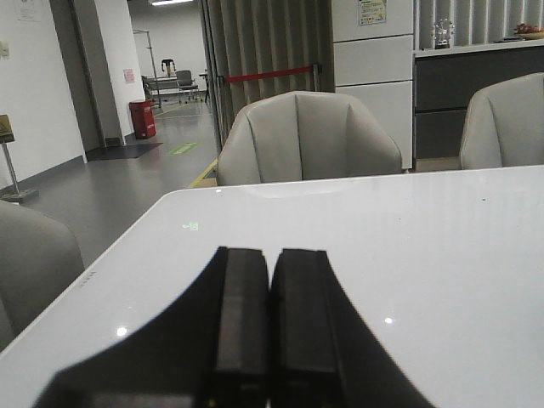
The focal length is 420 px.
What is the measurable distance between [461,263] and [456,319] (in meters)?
0.12

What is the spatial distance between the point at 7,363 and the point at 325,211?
495mm

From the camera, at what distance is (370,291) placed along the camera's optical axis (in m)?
0.48

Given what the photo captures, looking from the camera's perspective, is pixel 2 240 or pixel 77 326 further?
pixel 2 240

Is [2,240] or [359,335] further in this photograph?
[2,240]

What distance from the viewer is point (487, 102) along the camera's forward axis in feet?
3.33

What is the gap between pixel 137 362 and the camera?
0.07 meters

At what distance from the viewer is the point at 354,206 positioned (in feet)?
2.43

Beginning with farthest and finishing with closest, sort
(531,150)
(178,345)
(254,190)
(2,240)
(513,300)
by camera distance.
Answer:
(531,150)
(254,190)
(2,240)
(513,300)
(178,345)

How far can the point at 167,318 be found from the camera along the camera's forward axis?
7.9cm

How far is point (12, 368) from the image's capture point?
41.3cm

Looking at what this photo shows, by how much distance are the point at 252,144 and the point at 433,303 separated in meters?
0.76

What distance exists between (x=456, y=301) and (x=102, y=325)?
0.39 metres

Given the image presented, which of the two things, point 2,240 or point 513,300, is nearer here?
point 513,300

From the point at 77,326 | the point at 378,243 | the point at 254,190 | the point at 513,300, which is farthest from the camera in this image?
the point at 254,190

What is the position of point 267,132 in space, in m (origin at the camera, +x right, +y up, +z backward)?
(-0.015, 0.146, -1.151)

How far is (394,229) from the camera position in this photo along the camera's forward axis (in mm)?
632

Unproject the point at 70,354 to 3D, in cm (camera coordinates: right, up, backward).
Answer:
(-20.5, -17.2, -42.8)

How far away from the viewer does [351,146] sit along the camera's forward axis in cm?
112.2

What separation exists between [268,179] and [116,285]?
0.65m

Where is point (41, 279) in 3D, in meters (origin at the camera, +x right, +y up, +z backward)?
(-0.387, -0.157, -0.703)

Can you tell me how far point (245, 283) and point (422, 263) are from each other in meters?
0.48

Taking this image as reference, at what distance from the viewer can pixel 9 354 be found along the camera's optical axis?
0.43 meters
